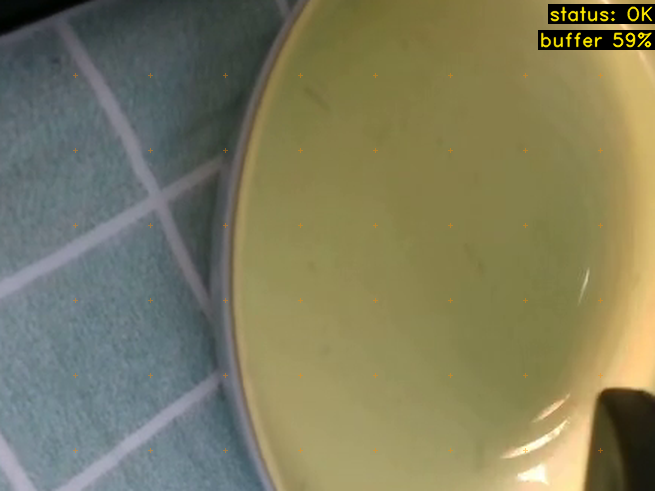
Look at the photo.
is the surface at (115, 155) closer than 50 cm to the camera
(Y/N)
Y

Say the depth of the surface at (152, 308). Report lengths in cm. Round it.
22 cm

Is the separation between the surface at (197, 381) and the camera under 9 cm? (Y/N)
N

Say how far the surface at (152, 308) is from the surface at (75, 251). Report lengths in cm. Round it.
2 cm

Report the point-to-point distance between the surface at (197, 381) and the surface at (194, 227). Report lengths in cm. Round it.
4 cm

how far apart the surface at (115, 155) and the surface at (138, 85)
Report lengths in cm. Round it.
2 cm

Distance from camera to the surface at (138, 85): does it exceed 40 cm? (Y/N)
N

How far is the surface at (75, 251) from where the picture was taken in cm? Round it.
21 cm

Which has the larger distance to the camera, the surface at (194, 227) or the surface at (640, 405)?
The surface at (194, 227)

